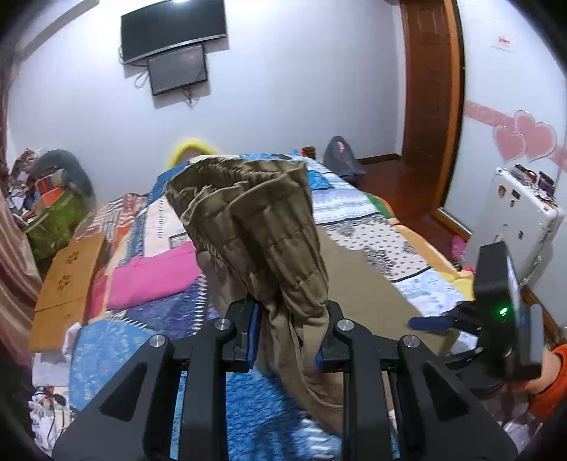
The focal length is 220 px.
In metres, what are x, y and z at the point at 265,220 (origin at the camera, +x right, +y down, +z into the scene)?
(-0.007, -0.003, 0.080)

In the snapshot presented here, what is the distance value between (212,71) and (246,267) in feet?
5.249

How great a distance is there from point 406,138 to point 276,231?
8.141 feet

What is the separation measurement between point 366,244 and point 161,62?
1.542m

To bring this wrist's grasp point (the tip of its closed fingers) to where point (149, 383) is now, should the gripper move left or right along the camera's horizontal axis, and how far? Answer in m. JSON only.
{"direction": "left", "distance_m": 0.041}

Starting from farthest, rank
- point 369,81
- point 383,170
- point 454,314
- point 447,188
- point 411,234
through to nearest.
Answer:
point 383,170
point 369,81
point 447,188
point 411,234
point 454,314

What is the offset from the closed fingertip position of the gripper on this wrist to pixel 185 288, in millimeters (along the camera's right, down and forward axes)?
(-190, 81, 249)

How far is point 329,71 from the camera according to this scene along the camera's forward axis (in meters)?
1.420

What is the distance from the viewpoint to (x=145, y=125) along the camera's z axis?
3.850 feet

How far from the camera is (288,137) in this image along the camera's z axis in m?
1.667

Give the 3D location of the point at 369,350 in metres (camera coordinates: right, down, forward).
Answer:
(0.029, 0.042, 0.063)

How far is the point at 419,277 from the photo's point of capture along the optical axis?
13.78 inches

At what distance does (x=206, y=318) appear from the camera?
288mm

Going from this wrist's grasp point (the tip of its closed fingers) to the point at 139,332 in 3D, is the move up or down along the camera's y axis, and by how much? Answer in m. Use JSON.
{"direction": "down", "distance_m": 0.141}

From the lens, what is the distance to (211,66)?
112.5cm

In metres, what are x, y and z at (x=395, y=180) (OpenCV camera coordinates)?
(1.034, -0.450, 1.803)

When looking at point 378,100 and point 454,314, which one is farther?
point 378,100

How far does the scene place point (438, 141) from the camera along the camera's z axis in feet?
5.089

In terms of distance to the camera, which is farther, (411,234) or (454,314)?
(411,234)

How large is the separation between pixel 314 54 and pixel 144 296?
185.3 centimetres

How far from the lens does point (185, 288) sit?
1.248ft

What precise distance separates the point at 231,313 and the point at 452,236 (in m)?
1.519

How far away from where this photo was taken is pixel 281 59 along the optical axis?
4.127 ft

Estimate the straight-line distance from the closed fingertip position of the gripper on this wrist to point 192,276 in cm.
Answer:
33.5

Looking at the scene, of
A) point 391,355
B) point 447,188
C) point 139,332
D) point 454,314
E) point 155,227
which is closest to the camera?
point 391,355

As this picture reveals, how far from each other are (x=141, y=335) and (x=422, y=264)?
1.783ft

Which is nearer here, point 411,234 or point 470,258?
point 411,234
